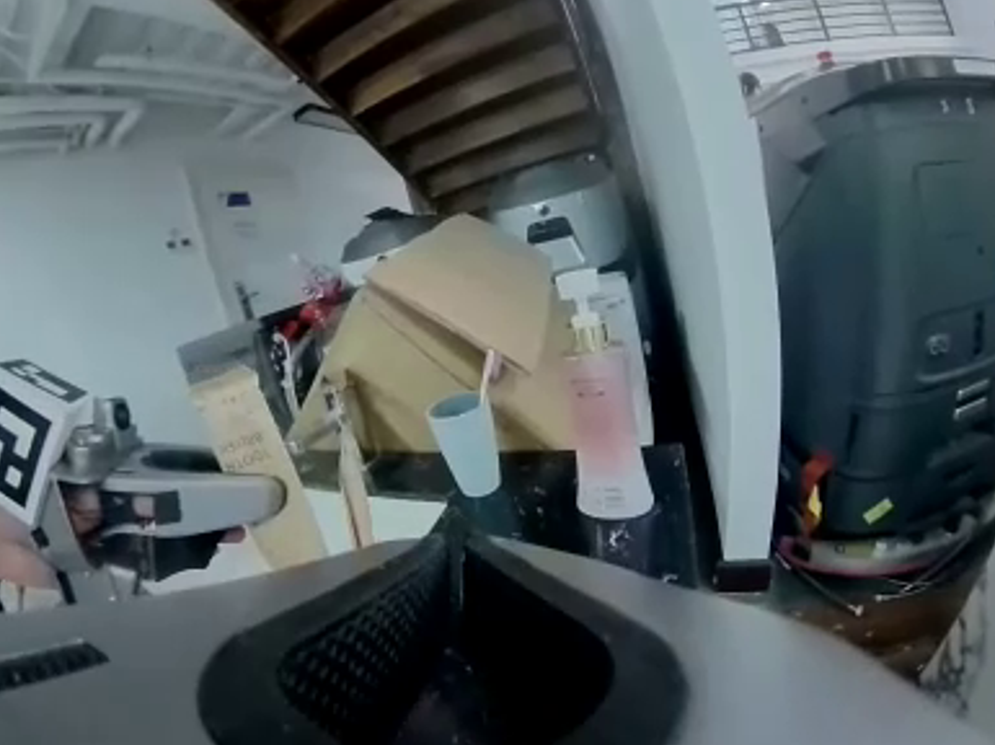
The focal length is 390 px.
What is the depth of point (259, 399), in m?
0.22
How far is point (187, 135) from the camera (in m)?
2.31
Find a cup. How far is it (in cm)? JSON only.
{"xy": [463, 420], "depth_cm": 45.1}
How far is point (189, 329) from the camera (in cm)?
231.6
